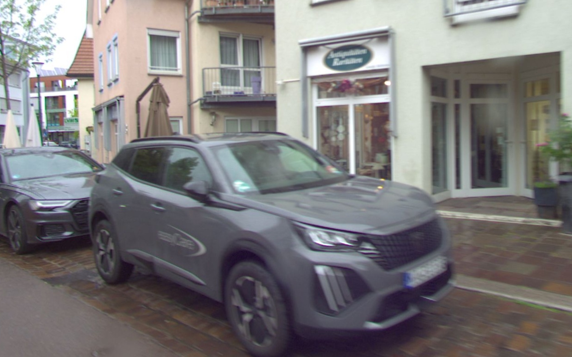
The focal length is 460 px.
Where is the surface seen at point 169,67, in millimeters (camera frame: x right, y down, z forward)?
(-3884, -3635, 15599)

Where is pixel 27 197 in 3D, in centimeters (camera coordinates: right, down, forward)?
(-354, 23, 671)

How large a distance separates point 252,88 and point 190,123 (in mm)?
2515

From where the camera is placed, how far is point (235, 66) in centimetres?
1577

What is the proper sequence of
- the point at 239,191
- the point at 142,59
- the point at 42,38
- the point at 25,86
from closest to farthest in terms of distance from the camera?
the point at 239,191 < the point at 42,38 < the point at 142,59 < the point at 25,86

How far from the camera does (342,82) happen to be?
323 inches

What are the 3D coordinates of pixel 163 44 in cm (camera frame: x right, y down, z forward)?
(-408, -437, 1552)

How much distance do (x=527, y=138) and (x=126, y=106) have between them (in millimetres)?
11793

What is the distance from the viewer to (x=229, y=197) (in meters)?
5.81

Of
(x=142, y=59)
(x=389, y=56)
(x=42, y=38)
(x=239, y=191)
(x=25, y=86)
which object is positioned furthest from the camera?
(x=25, y=86)

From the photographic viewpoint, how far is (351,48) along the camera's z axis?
792 centimetres

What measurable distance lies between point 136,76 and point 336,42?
871cm

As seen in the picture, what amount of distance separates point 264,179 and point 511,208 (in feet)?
14.8

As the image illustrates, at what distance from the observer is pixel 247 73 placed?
1628cm

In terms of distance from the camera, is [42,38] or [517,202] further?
[42,38]

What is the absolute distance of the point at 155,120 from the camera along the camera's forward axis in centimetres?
1303

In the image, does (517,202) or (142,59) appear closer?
(517,202)

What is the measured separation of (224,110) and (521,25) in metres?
10.9

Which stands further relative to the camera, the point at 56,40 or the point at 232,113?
the point at 232,113

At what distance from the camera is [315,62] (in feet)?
27.8

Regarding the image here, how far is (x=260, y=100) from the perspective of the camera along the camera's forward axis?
14.7 metres

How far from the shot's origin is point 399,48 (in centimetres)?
741

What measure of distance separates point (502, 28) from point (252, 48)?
11.1 m
